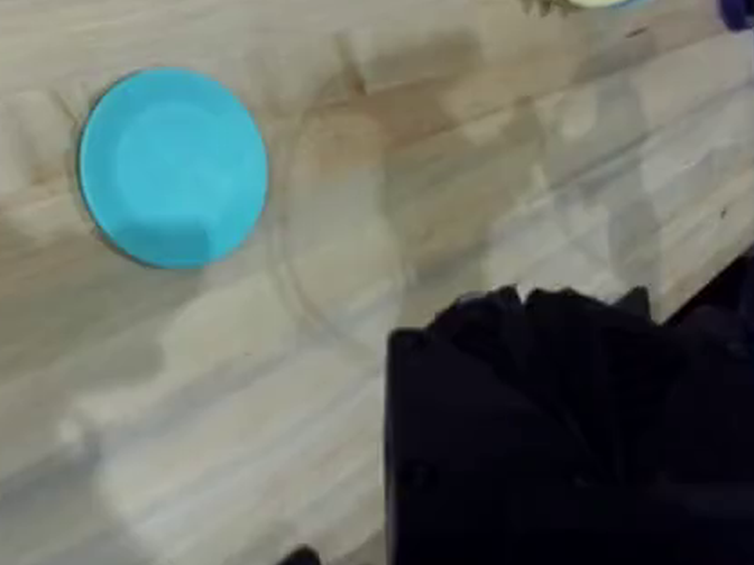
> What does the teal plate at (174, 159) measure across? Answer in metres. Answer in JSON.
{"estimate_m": 0.113}
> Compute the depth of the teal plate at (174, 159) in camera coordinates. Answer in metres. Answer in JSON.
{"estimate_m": 0.386}
